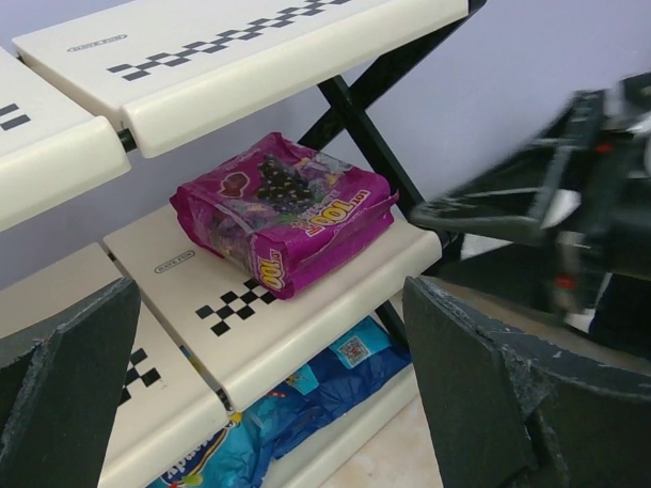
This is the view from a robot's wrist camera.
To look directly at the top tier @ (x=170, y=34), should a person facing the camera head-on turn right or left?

right

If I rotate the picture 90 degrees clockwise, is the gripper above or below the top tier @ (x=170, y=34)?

below

